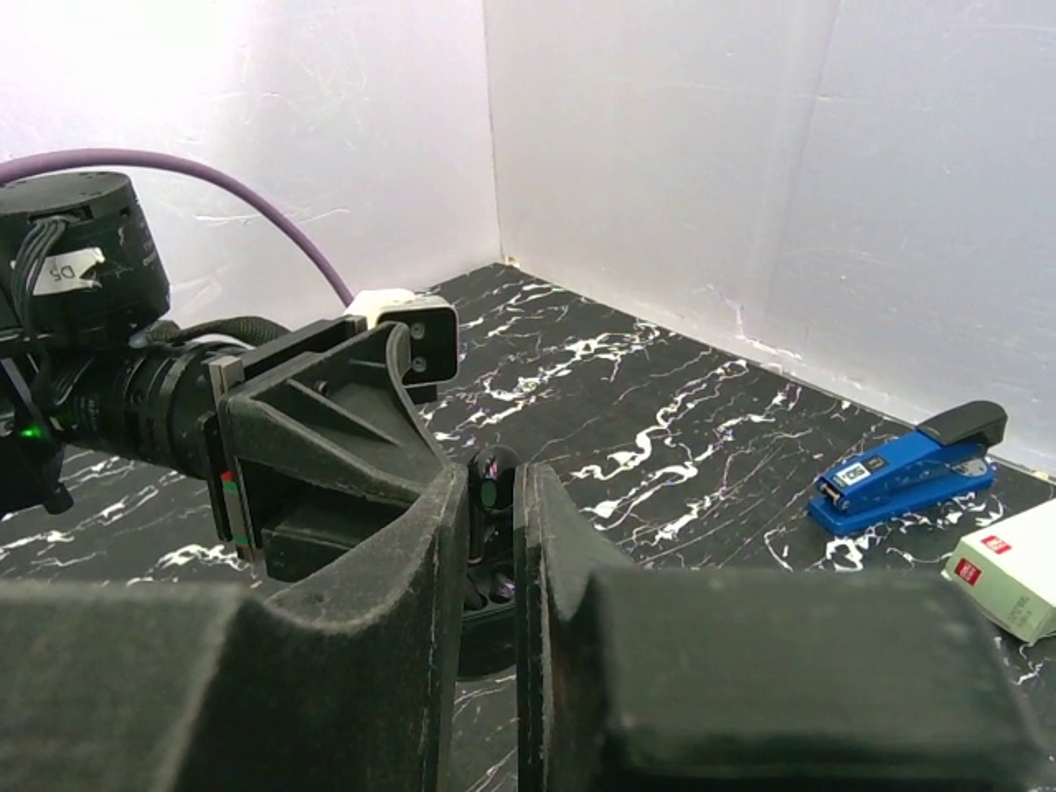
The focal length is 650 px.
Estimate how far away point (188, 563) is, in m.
0.438
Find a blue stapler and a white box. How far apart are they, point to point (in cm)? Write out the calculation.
Blue stapler: pixel (936, 462), depth ≈ 45.1 cm
White box: pixel (1002, 561), depth ≈ 36.6 cm
Gap in the image plane ≈ 5.1 cm
Depth gap = 45.1 − 36.6 = 8.5 cm
Straight-line distance = √(gap in the image plane² + depth gap²) = √(5.1² + 8.5²) = 9.9 cm
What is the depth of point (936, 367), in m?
0.542
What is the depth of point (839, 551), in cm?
42.8
